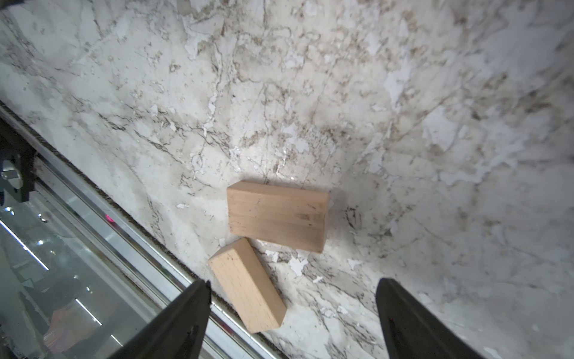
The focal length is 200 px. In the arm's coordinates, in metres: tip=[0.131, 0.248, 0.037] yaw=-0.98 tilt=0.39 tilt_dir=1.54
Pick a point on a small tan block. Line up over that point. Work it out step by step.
Small tan block: at (236, 266)
Where the gripper would land: (307, 251)
Gap right in the picture ≈ -0.043 m
Gap up in the picture ≈ -0.011 m
Picture right, in the arm's axes = (cos(yaw), sin(yaw)) = (cos(-0.98), sin(-0.98)) = (0.557, -0.830)
Picture up, in the arm's axes = (-sin(yaw), cos(yaw)) = (0.830, 0.557)
Move = gap right · picture right + gap up · picture up = -0.043 · (0.557, -0.830) + (-0.011) · (0.830, 0.557) = (-0.033, 0.030) m
Goal = tip + move = (0.131, 0.248) + (-0.033, 0.030) = (0.098, 0.278) m
Length of the move = √((-0.033)² + 0.030²) = 0.045 m
Lined up already (within 0.02 m)? 0.045 ≥ 0.02, so no
